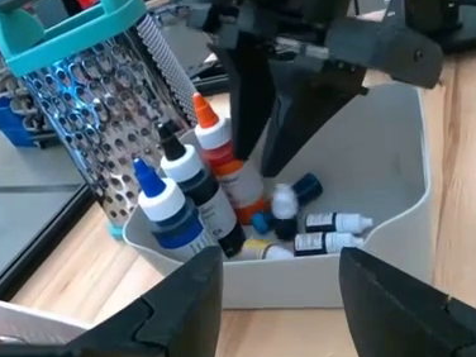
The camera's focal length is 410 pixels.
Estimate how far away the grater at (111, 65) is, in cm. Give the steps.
Physical span: about 12.2 cm
Edge pixels: (41, 110), (160, 34)
Apparent span = sqrt((160 - 41)^2 + (110 - 34)^2) = 141 px
Depth = focal length * physical span / apparent span = 410 * 12.2 / 141 = 35.5 cm
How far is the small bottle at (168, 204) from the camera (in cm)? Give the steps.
Physical span: about 2.6 cm
Edge pixels: (148, 217), (183, 196)
Apparent span = sqrt((183 - 148)^2 + (217 - 196)^2) = 41 px
Depth = focal length * physical span / apparent span = 410 * 2.6 / 41 = 26.0 cm
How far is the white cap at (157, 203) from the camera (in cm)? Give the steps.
Physical span: about 2.8 cm
Edge pixels: (143, 212), (180, 190)
Apparent span = sqrt((180 - 143)^2 + (212 - 190)^2) = 43 px
Depth = focal length * physical span / apparent span = 410 * 2.8 / 43 = 26.7 cm
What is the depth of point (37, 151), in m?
3.408
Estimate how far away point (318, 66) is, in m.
0.211
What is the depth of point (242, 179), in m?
0.327
